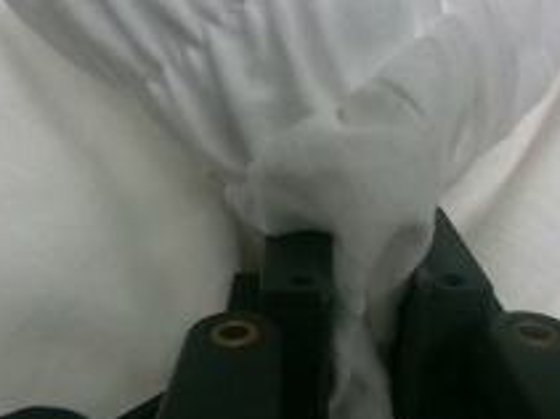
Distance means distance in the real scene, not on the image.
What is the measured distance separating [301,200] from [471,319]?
30mm

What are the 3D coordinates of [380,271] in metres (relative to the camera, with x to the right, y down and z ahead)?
(0.015, 0.009, 0.084)

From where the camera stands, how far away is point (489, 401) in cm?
6.6

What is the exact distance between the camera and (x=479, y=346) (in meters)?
0.071

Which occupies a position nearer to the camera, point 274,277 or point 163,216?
point 274,277

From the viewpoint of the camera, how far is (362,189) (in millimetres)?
82

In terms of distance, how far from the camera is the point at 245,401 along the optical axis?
0.062 meters

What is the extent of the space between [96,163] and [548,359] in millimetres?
98

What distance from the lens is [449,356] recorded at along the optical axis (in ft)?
0.250

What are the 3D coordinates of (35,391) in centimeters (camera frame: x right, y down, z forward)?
(-4.9, 3.7, 11.6)

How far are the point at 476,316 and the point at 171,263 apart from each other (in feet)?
0.206

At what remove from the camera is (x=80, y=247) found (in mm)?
121

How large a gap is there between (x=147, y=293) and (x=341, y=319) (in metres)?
0.048

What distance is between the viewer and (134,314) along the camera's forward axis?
0.381ft

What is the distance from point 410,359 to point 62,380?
0.239 feet

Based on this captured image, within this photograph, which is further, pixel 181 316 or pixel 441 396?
pixel 181 316

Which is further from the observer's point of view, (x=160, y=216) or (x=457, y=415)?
(x=160, y=216)

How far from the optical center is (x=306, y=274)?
0.078m

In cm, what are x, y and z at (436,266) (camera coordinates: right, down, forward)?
(2.2, 0.8, 7.9)

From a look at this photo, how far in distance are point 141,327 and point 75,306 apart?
0.015 m

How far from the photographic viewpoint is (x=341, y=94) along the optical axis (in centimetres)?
9.1
